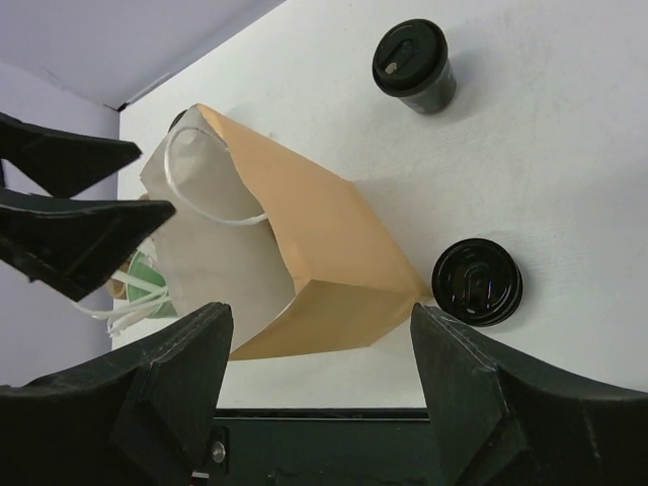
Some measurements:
To move the black lid near x=476, y=275 off the picture by the shortest route, should it be slid right or left?
=> right
Would cropping away the right half of this picture keep the black lid near x=476, y=275 in view?
=> no
